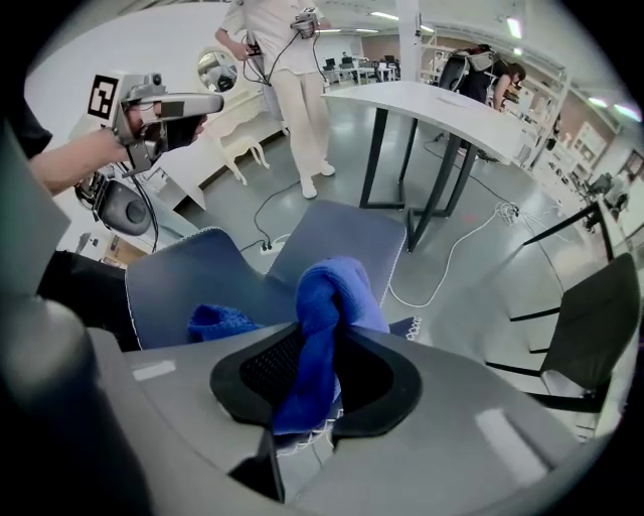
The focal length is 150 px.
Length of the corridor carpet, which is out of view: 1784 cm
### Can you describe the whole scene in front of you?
My gripper's dark fingers are around a bright blue cloth, with dark blue-grey surfaces just beyond it. Further back there is a white table with dark legs, a black chair on the right and a person in pale clothes standing near a white piece of furniture. On the left, a person's arm is holding a grey device with a black-and-white marker behind it, and cables run across the grey floor.

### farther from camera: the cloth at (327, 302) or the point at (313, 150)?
point at (313, 150)

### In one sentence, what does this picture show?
It shows a gripper holding a blue cloth in a bright indoor workspace with people, a white table, a black chair and cables on the floor.

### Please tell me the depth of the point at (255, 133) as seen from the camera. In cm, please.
178

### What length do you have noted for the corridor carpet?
The corridor carpet is noted as 1784 cm long.

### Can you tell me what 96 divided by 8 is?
96 divided by 8 is 12.

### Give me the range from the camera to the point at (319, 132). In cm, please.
98

